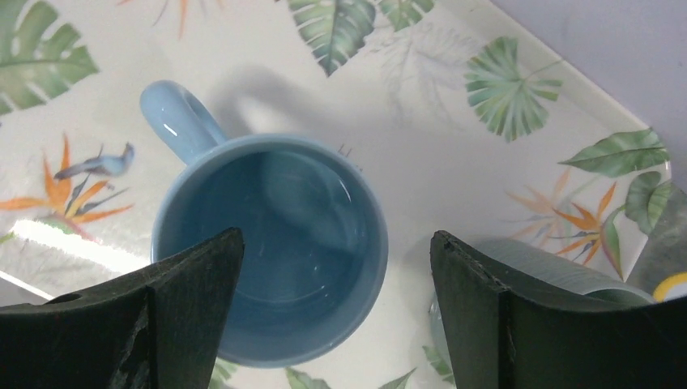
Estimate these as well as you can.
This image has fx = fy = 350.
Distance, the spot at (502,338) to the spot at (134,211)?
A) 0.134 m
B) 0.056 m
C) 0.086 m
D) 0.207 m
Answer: D
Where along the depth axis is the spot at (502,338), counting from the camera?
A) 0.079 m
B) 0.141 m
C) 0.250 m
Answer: A
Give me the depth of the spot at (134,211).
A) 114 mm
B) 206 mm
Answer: B
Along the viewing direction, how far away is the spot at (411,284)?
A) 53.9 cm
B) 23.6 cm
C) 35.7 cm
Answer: B
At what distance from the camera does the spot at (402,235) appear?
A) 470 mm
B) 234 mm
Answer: B
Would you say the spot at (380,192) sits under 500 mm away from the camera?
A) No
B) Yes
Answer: B
